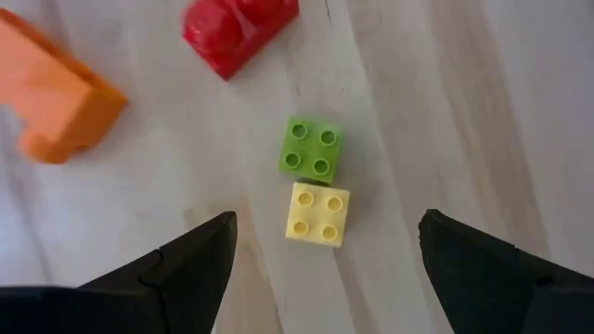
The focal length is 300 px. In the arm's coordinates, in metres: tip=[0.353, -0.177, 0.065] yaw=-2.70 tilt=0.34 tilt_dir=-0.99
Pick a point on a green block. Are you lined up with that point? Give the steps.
Green block: pixel (312, 144)
Where the gripper would land: (323, 203)
Offset right in the picture ~ -0.007 m
Offset up in the picture ~ 0.033 m
Picture right, in the arm's axes = (cos(yaw), sin(yaw)) = (cos(-2.70), sin(-2.70)) = (-0.904, -0.427)
Picture up, in the arm's axes = (-sin(yaw), cos(yaw)) = (0.427, -0.904)
Move = offset right * picture right + offset up * picture up = -0.007 * (-0.904, -0.427) + 0.033 * (0.427, -0.904) = (0.020, -0.027) m
New position = tip + move = (0.353, -0.177) + (0.020, -0.027) = (0.373, -0.204) m
Length of the move = sqrt(0.020**2 + (-0.027)**2) = 0.034 m
Lined up (within 0.02 m)? 0.034 >= 0.02, so no
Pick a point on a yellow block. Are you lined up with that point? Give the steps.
Yellow block: pixel (318, 209)
Where the gripper would land: (323, 203)
Offset right in the picture ~ -0.003 m
Offset up in the picture ~ -0.003 m
Picture right, in the arm's axes = (cos(yaw), sin(yaw)) = (cos(-2.70), sin(-2.70)) = (-0.904, -0.427)
Picture up, in the arm's axes = (-sin(yaw), cos(yaw)) = (0.427, -0.904)
Move = offset right * picture right + offset up * picture up = -0.003 * (-0.904, -0.427) + (-0.003) * (0.427, -0.904) = (0.001, 0.004) m
New position = tip + move = (0.353, -0.177) + (0.001, 0.004) = (0.354, -0.173) m
Length of the move = sqrt(0.001**2 + 0.004**2) = 0.004 m
Lined up (within 0.02 m)? 0.004 < 0.02, so yes
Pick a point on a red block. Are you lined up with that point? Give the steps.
Red block: pixel (229, 26)
Where the gripper would land: (323, 203)
Offset right in the picture ~ -0.049 m
Offset up in the picture ~ 0.094 m
Picture right, in the arm's axes = (cos(yaw), sin(yaw)) = (cos(-2.70), sin(-2.70)) = (-0.904, -0.427)
Picture up, in the arm's axes = (-sin(yaw), cos(yaw)) = (0.427, -0.904)
Move = offset right * picture right + offset up * picture up = -0.049 * (-0.904, -0.427) + 0.094 * (0.427, -0.904) = (0.084, -0.064) m
New position = tip + move = (0.353, -0.177) + (0.084, -0.064) = (0.437, -0.241) m
Length of the move = sqrt(0.084**2 + (-0.064)**2) = 0.106 m
Lined up (within 0.02 m)? 0.106 >= 0.02, so no
